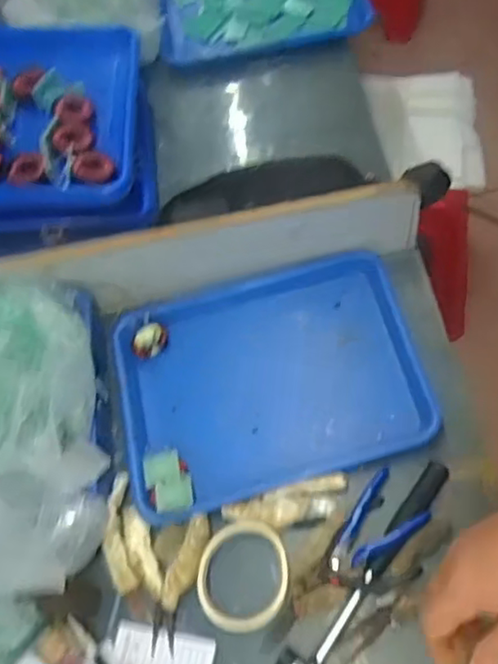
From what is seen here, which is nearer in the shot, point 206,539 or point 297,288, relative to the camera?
point 206,539

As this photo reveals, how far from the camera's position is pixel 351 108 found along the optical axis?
1046 millimetres

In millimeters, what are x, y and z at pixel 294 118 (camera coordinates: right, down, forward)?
(73, -337, 987)

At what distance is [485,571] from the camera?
41.9 centimetres

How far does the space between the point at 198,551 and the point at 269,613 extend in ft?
0.302

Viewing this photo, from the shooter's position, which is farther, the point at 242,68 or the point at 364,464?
the point at 242,68

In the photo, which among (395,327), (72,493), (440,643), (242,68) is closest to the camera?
(440,643)

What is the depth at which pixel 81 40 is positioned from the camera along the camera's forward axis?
35.22 inches

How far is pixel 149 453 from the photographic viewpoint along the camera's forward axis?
69.8cm

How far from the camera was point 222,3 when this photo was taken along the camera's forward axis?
3.388ft

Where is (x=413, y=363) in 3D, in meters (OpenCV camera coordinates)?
(0.189, 0.036, 0.721)

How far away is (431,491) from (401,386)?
11.8 centimetres

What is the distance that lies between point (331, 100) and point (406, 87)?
0.271 meters

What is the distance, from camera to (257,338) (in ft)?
2.538

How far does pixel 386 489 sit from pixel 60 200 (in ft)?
1.605

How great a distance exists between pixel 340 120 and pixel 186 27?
0.296 metres

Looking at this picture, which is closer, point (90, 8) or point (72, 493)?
point (72, 493)

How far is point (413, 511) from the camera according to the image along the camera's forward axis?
65.7cm

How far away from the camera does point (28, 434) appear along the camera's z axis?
635 mm

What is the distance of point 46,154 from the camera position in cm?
76.4

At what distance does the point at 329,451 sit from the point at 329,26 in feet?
2.274

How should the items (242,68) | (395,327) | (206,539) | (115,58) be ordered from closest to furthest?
1. (206,539)
2. (395,327)
3. (115,58)
4. (242,68)

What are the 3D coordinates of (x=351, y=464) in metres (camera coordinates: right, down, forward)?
(0.111, 0.140, 0.687)
